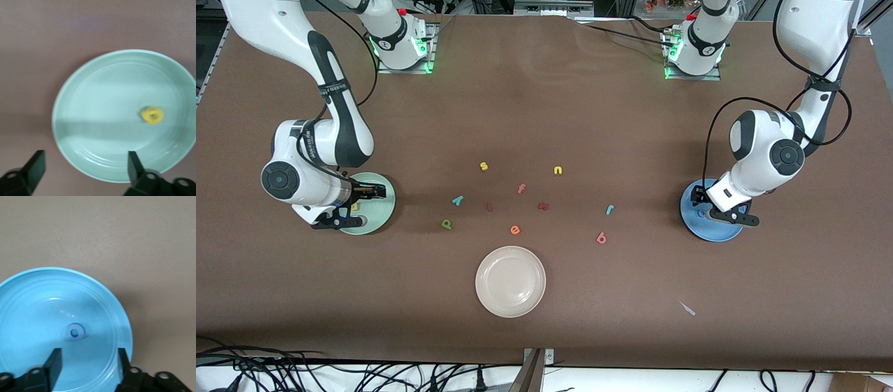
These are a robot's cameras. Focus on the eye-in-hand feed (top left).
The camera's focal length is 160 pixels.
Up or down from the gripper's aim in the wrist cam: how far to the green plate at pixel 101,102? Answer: up: 4.8 cm
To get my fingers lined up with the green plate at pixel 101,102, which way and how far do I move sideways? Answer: right: 1.6 cm
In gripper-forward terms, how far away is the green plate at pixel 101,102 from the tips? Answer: 5.9 cm
